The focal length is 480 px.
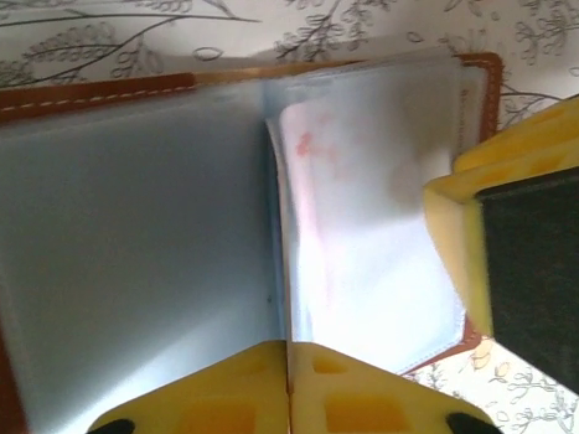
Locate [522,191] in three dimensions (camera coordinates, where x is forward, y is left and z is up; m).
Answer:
(0.090, -0.043, 0.005)

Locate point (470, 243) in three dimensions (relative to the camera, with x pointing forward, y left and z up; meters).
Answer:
(0.104, -0.038, -0.006)

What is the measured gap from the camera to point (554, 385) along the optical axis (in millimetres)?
229

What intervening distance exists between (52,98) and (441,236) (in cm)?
9.4

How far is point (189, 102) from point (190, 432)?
0.067 m

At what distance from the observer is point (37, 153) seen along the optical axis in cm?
9.3

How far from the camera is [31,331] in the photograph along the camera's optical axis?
10.0 centimetres

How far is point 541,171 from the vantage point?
9.4 centimetres

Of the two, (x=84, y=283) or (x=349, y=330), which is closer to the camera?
(x=84, y=283)

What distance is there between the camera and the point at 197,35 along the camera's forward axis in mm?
106

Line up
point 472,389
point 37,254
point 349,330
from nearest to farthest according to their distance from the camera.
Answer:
1. point 37,254
2. point 349,330
3. point 472,389

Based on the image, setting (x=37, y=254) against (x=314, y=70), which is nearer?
(x=37, y=254)

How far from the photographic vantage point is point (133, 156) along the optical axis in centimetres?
10.3

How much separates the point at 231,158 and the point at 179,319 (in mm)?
41

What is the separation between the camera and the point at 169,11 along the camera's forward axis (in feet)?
0.334

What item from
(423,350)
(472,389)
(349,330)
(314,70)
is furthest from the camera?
(472,389)

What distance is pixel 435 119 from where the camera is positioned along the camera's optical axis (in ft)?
0.453

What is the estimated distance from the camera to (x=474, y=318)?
11.3 cm

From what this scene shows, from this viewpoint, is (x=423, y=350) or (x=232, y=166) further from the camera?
(x=423, y=350)

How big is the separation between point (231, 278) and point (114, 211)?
1.35 inches

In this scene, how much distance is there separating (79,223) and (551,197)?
3.61 inches

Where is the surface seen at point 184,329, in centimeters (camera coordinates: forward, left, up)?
(12.0, 2.6, -2.7)
